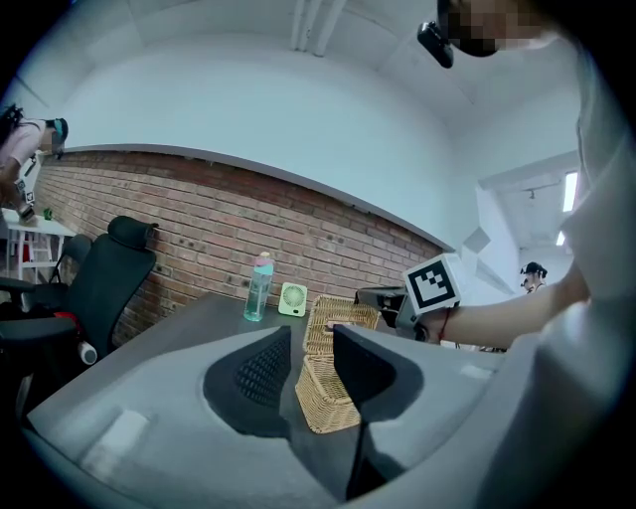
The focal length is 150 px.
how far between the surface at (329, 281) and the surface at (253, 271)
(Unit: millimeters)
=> 456 mm.
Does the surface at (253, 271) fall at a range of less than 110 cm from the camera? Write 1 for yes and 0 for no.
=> 1
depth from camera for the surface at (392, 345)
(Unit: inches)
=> 2.8 in.
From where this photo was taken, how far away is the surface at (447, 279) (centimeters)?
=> 15.4 cm.
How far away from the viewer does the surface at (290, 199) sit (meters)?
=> 0.807 m.
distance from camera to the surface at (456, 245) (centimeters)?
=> 106.9 cm.
